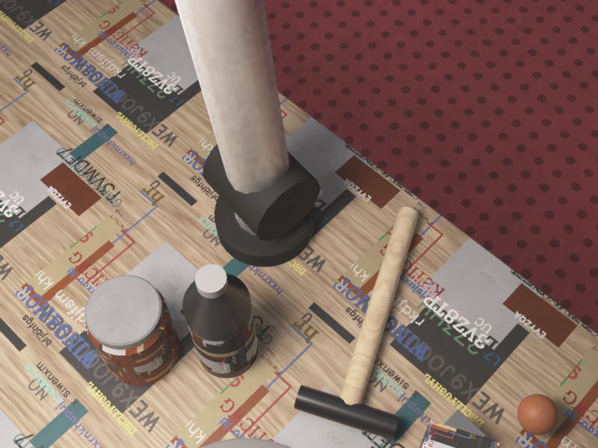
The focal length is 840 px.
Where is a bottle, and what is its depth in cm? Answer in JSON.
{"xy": [220, 322], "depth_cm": 82.0}
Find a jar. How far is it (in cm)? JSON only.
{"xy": [132, 330], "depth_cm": 83.9}
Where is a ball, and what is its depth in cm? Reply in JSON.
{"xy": [537, 414], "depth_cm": 87.1}
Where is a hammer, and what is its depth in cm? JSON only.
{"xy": [367, 346], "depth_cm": 92.7}
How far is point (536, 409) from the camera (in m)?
0.873
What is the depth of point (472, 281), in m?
0.992
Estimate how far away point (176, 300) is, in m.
0.985
